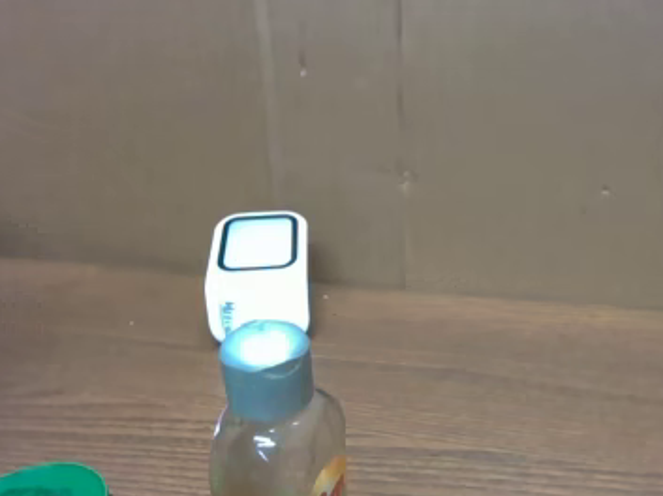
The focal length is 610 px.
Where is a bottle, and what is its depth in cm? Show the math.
Location: (278, 453)
Endpoints: (211, 493), (344, 482)
Size in the image = sqrt((344 - 211)**2 + (493 - 482)**2) = 133 px
Actual size ~ 4.8 cm
Depth = focal length * actual size / size in the image = 610 * 4.8 / 133 = 22.0 cm
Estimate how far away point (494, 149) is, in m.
0.577
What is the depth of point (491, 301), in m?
0.630
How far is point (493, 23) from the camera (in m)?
0.533
